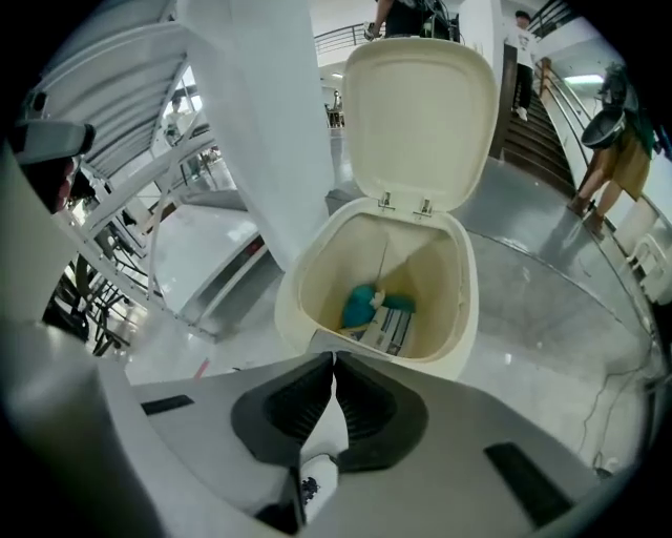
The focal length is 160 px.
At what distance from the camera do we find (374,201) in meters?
0.259

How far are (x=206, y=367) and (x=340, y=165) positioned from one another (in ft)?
3.610

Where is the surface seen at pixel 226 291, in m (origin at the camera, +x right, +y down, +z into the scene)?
(-0.435, 0.084, 0.546)

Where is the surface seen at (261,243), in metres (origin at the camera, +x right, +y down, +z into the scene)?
(-0.350, -0.127, 0.692)

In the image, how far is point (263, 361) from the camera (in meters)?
0.476

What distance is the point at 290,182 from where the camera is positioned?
0.380 metres

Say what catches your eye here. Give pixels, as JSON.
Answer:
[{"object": "white pillar", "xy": [257, 127]}]

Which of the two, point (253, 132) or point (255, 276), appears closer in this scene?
point (253, 132)

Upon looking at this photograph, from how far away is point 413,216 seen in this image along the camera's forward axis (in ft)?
0.787

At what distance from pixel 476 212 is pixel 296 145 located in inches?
22.69

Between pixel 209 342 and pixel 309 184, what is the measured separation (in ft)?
2.332

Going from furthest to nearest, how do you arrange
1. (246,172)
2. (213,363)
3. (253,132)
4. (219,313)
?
(219,313), (213,363), (246,172), (253,132)

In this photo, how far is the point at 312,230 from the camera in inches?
21.05

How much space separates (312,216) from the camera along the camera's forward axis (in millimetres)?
509

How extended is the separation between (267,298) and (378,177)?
0.606 meters

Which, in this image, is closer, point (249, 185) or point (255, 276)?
point (249, 185)

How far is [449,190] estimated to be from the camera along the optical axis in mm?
206

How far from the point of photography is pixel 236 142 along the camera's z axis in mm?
278
